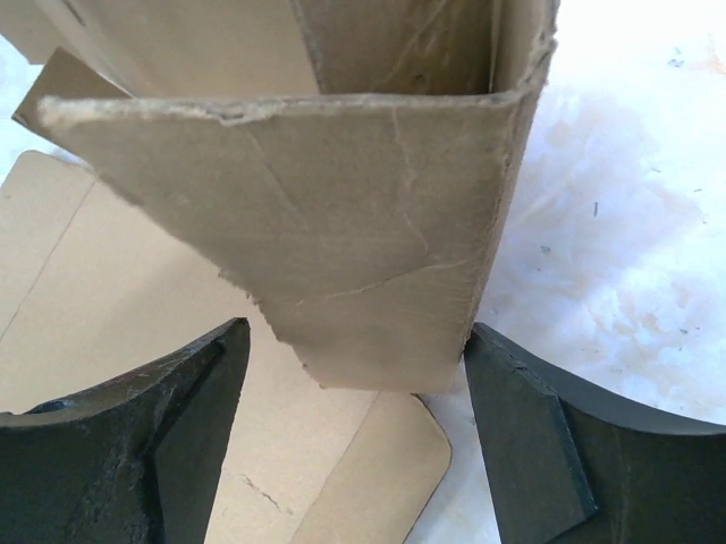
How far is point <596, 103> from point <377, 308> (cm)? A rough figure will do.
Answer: Somewhere around 19 centimetres.
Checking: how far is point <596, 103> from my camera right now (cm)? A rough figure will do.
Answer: It's roughly 22 centimetres from the lens.
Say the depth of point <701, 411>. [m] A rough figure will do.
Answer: About 0.19 metres from the camera.
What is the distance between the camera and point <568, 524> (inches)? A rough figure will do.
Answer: Looks like 3 inches.
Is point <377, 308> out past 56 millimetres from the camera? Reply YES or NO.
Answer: YES
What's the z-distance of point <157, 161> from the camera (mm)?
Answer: 66 millimetres, roughly.
